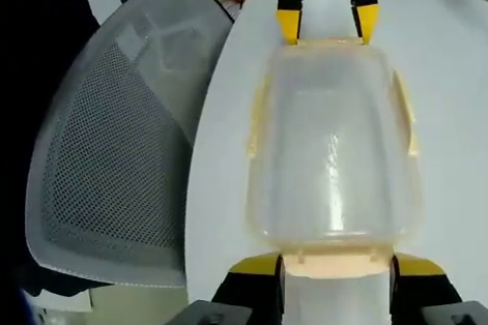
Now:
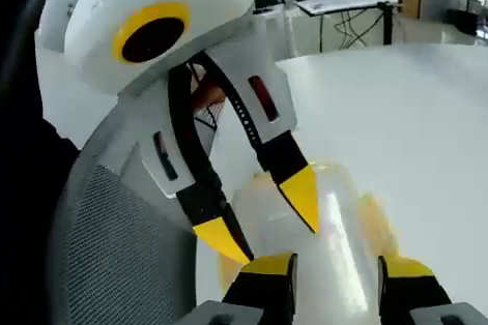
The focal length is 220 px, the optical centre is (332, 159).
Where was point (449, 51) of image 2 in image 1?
[480, 6]
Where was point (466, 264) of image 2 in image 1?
[463, 177]
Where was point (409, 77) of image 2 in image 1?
[434, 10]
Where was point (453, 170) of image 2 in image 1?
[462, 93]
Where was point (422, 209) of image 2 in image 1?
[429, 115]
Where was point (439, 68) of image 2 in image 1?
[464, 13]
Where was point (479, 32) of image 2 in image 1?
out of view
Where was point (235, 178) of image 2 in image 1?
[251, 60]
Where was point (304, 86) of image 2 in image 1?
out of view
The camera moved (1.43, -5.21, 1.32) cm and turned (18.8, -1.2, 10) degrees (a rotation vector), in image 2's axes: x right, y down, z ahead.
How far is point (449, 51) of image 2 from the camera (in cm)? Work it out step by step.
Same point in image 1: (480, 6)
Lens distortion: too large to triangulate
Depth by eye ≈ 60.4 cm
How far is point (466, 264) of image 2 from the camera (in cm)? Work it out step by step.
Same point in image 1: (463, 177)
Lens distortion: too large to triangulate
Depth by eye ≈ 18.6 cm
